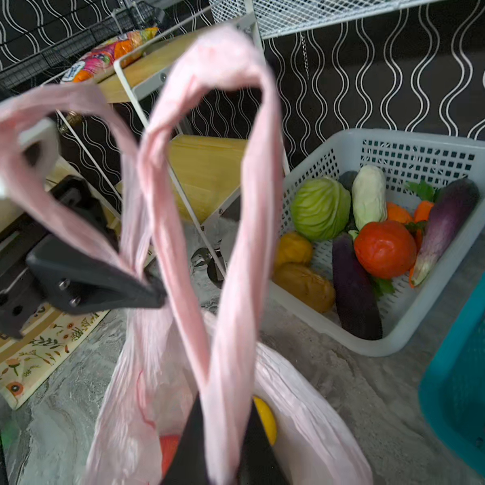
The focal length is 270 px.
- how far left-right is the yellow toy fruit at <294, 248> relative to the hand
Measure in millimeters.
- 117 mm right.
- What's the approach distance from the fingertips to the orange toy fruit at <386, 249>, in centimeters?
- About 23.7 cm.
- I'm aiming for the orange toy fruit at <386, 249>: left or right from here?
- Right.
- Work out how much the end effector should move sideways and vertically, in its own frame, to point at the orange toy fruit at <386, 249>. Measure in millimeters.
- 213 mm right, 83 mm down.
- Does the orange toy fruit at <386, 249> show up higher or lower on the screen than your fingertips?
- Higher.
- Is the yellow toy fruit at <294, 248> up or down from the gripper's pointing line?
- Down.
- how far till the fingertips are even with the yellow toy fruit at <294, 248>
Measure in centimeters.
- About 30.8 cm.
